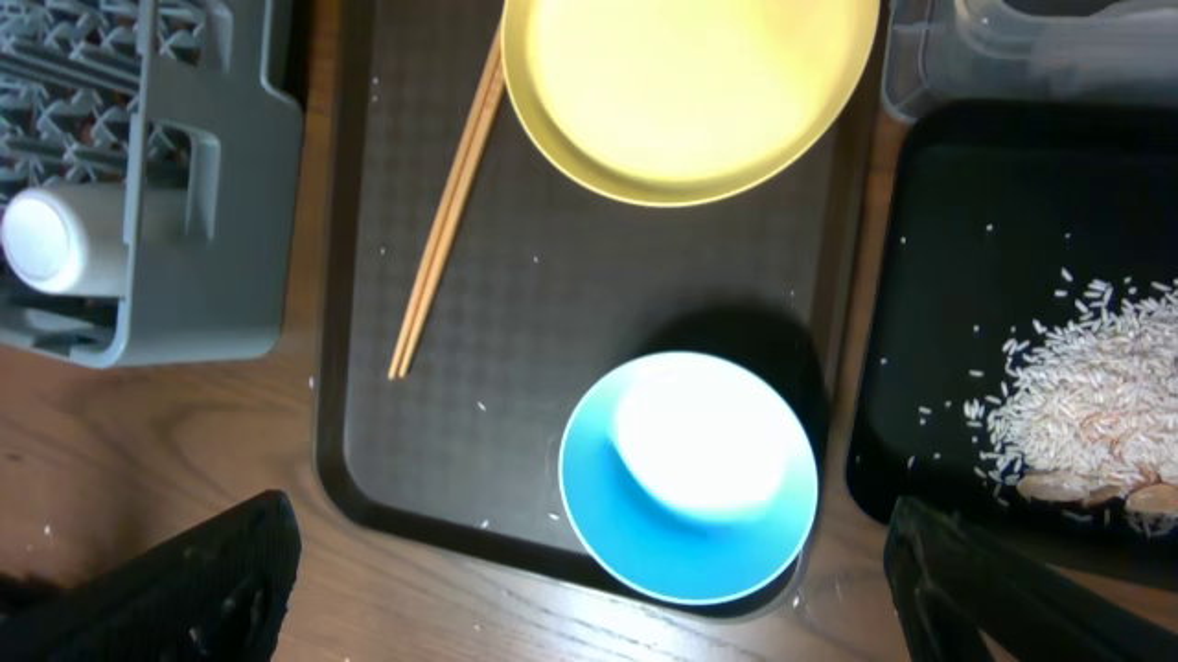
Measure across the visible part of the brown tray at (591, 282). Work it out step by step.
True span ≈ 30.6 cm
Edges: (329, 264), (840, 339)
Span in the image = √((840 - 329)² + (339 - 264)²) = 516 px
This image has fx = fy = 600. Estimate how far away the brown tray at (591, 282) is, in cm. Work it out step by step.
Depth = focal length × true span / span in the image = 600 × 30.6 / 516 = 35.6 cm
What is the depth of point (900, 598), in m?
0.09
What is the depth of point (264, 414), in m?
0.41
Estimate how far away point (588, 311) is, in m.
0.34
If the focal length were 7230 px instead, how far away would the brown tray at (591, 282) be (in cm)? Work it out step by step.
Depth = focal length × true span / span in the image = 7230 × 30.6 / 516 = 428.8 cm
